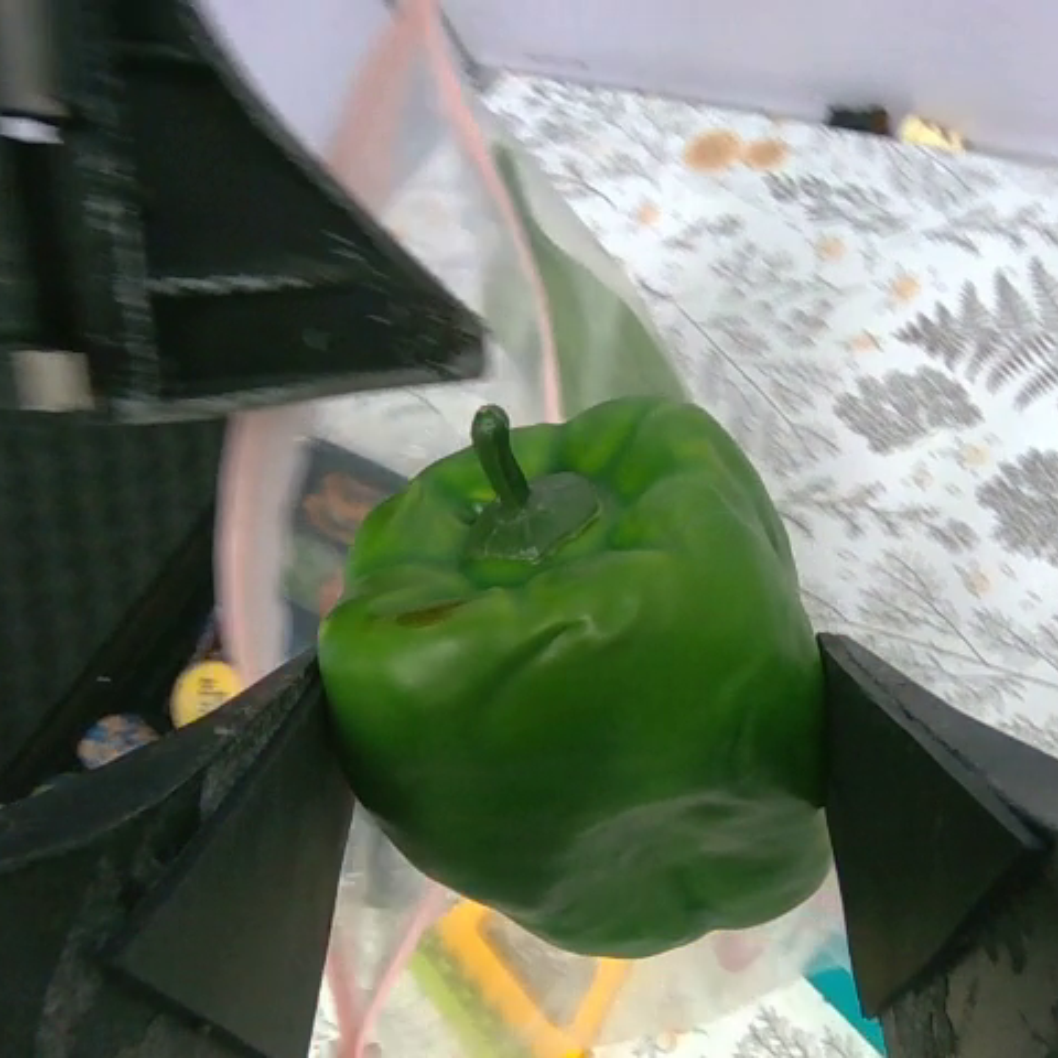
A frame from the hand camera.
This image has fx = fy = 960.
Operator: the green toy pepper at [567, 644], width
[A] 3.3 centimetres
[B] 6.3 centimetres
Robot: B
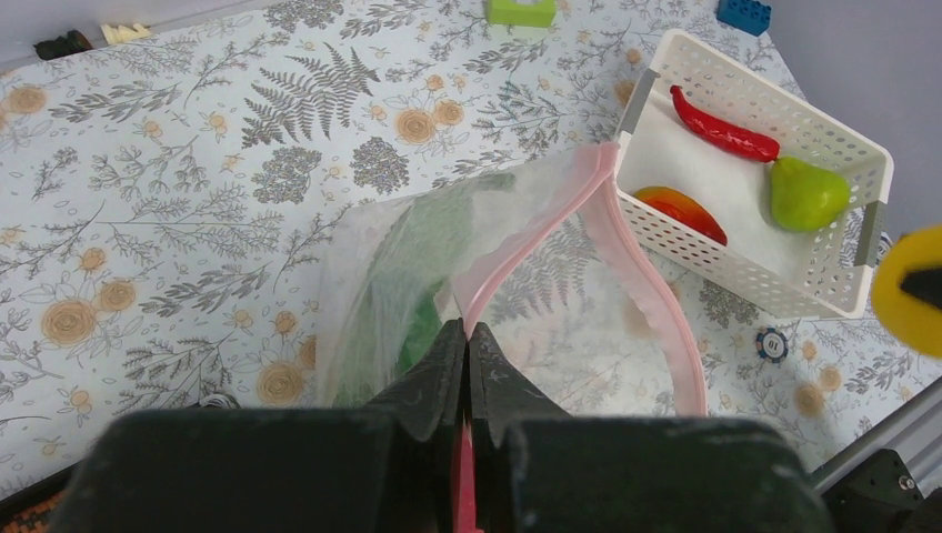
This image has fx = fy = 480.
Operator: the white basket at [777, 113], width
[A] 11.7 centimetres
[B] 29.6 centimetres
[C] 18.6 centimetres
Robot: B
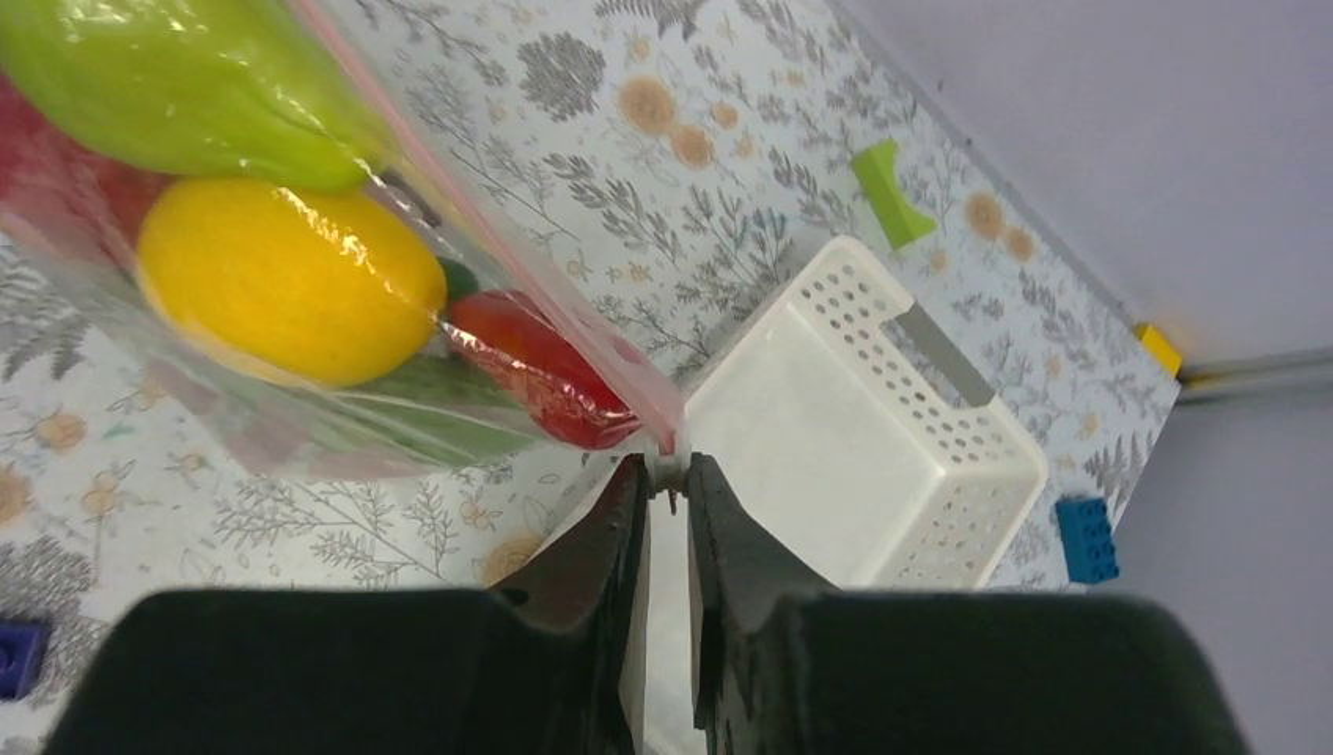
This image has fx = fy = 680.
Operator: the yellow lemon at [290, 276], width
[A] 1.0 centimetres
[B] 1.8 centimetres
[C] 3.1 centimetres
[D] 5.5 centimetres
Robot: D
